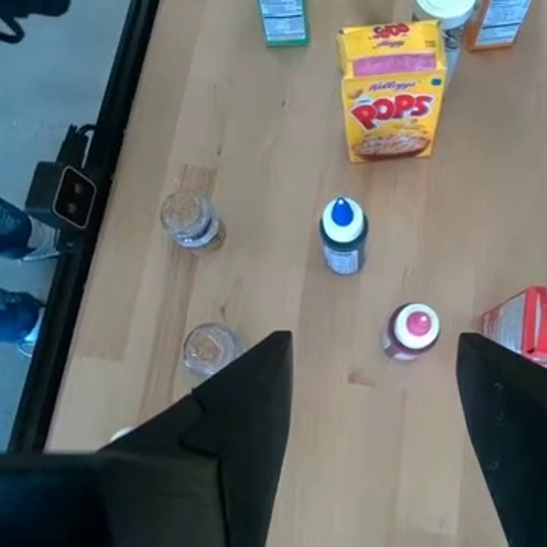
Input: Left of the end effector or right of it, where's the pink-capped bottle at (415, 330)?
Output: right
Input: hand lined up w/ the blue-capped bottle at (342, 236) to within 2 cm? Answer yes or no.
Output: no
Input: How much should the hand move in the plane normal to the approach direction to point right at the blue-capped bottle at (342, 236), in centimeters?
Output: left by 0.5 cm, down by 3.9 cm
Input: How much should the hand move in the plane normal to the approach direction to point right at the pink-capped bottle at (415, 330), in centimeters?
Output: right by 4.0 cm, down by 8.7 cm
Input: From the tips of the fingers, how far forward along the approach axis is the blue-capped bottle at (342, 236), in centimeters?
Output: 22.1 cm
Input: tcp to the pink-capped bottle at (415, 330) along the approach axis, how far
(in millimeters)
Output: 178 mm
